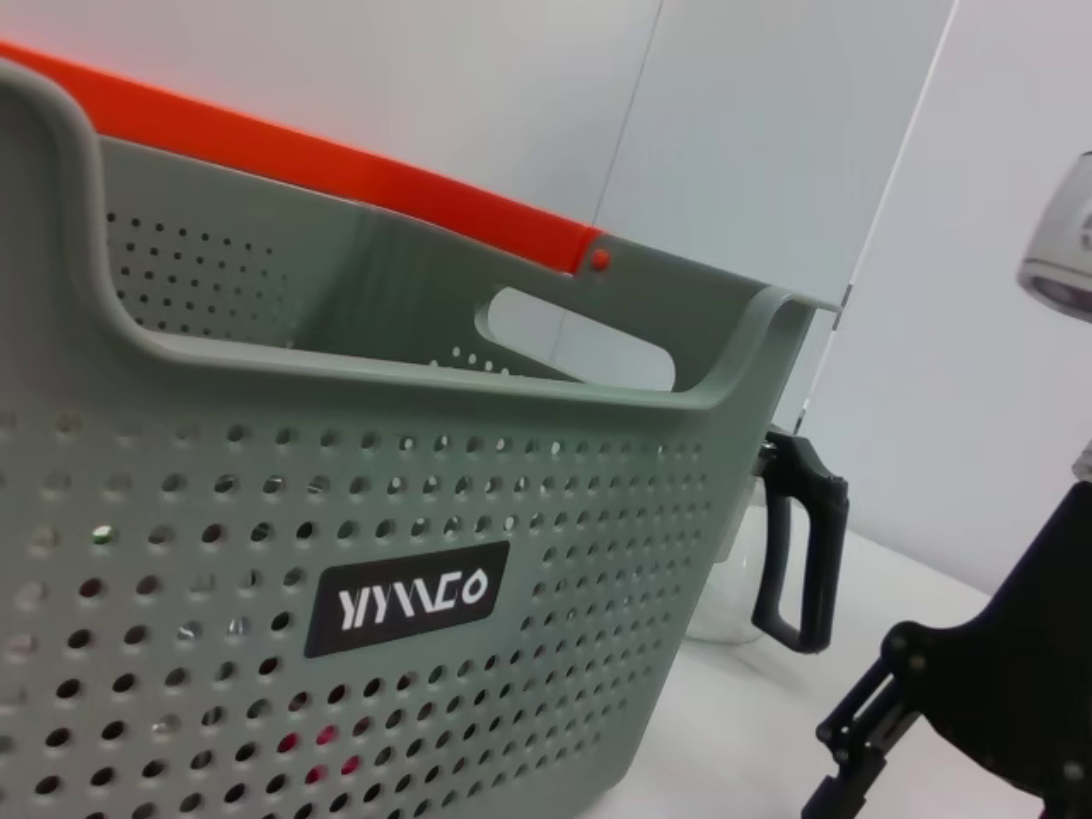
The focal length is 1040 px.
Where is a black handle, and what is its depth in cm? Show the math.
Location: (794, 473)
Edges: (795, 650), (808, 441)
Span in the image = √((808 - 795)² + (650 - 441)²) = 209 px
Actual span ≈ 10.8 cm
Distance = focal length × actual span / span in the image = 1040 × 10.8 / 209 = 53.7 cm
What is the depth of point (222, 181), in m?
0.444
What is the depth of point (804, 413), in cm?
97.4
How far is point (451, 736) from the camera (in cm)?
27.4
